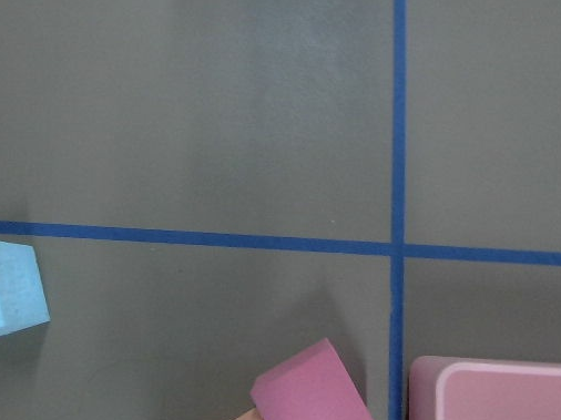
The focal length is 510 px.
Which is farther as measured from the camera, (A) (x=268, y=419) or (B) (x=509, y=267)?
(B) (x=509, y=267)

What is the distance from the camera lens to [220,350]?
385 millimetres

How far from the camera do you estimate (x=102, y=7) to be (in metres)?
0.425

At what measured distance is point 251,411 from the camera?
0.339 m

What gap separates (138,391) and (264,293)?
11.9 cm

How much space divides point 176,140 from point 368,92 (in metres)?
0.159

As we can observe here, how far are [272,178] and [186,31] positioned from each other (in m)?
0.144

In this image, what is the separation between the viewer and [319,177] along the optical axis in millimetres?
403

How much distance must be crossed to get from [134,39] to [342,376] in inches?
12.20

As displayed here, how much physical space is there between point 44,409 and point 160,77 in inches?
10.69

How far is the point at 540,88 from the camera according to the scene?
41.1 cm

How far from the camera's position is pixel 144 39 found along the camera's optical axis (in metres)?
0.421

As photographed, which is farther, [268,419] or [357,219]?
[357,219]

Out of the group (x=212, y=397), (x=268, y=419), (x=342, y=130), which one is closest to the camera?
(x=268, y=419)

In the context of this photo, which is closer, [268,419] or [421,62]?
[268,419]

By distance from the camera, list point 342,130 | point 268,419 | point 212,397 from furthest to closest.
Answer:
1. point 342,130
2. point 212,397
3. point 268,419

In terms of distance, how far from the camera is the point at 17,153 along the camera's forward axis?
1.341 ft

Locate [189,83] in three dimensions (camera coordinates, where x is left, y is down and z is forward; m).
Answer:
(0.075, -0.103, 0.415)

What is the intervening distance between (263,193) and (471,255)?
167mm

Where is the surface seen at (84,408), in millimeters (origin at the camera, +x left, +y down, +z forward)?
(146, 148, 381)

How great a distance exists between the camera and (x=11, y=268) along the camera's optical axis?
1.183 feet

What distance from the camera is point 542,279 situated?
0.390m

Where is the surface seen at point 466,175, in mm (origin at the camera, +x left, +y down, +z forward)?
(-145, -27, 401)
